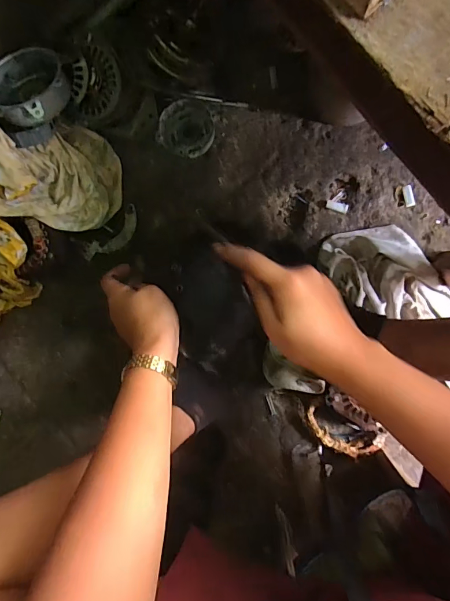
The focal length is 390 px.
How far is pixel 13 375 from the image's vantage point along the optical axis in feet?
2.231

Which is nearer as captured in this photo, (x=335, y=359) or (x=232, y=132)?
(x=335, y=359)

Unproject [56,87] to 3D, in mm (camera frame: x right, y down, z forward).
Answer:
(-199, -251, 458)

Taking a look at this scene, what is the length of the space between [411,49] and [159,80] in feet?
1.191

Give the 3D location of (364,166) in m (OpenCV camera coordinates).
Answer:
(0.214, -0.205, 0.593)

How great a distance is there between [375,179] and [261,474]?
50.6 cm

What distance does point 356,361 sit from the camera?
1.012ft

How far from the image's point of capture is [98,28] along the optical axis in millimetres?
523

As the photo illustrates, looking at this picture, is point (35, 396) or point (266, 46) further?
point (35, 396)

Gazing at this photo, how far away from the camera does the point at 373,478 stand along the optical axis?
59.5 centimetres

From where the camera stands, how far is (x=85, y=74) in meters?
0.506

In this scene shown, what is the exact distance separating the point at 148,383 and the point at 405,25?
0.336m

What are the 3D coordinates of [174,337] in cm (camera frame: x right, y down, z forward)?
(-5.0, 3.7, 38.6)

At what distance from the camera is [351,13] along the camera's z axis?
27.2 cm

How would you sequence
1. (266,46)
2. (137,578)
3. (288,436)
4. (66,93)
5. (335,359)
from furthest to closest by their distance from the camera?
(288,436) → (266,46) → (66,93) → (335,359) → (137,578)

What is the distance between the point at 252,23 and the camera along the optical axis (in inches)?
21.86

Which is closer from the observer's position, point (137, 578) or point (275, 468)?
point (137, 578)

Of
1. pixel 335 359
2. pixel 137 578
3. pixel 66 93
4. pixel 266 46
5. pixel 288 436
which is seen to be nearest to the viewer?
pixel 137 578

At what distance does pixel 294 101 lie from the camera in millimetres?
591

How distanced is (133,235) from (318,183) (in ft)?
1.000

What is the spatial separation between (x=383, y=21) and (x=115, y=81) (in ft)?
1.192

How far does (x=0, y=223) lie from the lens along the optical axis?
0.545 m

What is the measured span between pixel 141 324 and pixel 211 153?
349 millimetres
